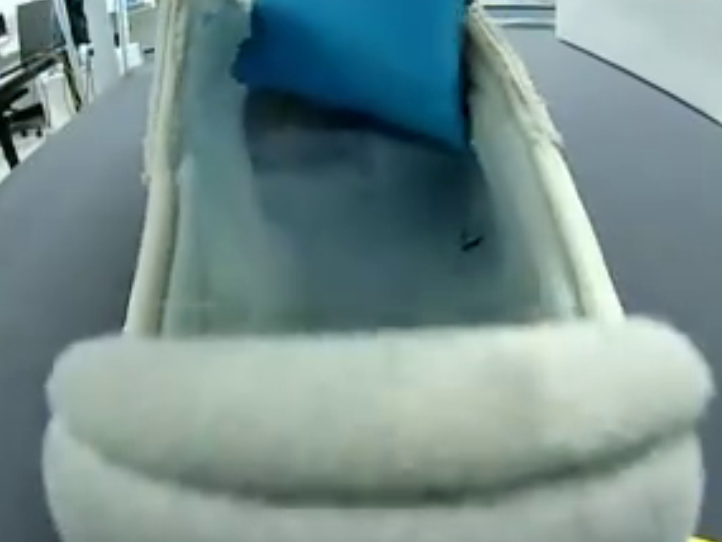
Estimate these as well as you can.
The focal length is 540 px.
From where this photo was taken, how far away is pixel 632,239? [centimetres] Looks like 24.3 cm.
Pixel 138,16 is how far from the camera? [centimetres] 359.0 cm or so.
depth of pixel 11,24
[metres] I'd say 3.743 m.
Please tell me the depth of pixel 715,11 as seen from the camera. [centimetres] Looks like 34.6 cm.
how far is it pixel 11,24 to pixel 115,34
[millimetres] Straight line: 3224 mm.
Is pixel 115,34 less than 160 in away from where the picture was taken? Yes.
